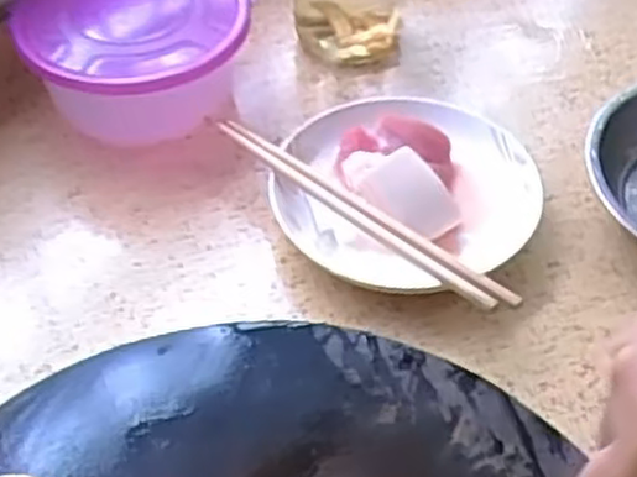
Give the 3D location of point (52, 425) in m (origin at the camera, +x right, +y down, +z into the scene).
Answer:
(-0.130, 0.092, 0.454)

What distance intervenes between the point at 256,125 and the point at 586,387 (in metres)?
0.309

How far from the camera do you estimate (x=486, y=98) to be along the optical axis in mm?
713

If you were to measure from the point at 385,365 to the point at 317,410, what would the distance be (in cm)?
4.7

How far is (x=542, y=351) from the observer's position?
54.9 centimetres

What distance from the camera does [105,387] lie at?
1.547 ft

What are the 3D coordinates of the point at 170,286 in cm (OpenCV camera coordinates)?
(-9.2, 3.0, 57.9)

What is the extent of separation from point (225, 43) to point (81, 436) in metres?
0.299

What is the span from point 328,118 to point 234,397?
248 millimetres

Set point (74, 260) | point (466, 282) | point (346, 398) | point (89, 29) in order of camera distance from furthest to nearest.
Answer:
point (89, 29), point (74, 260), point (466, 282), point (346, 398)

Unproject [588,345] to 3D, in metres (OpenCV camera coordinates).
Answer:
(0.160, 0.063, 0.550)

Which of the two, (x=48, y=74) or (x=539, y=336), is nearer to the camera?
(x=539, y=336)

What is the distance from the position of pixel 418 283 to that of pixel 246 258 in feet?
0.385

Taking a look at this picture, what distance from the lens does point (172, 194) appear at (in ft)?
2.095

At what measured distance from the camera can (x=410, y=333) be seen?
21.95 inches

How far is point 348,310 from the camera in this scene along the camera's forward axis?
568 mm

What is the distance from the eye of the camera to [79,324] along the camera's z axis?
56.0 cm

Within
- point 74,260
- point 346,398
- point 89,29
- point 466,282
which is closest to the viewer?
point 346,398

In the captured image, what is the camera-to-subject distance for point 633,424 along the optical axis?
29.0 cm

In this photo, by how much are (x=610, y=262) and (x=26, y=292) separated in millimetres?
368

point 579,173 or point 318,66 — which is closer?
point 579,173

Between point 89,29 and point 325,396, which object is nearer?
point 325,396

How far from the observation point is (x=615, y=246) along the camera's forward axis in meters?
0.604
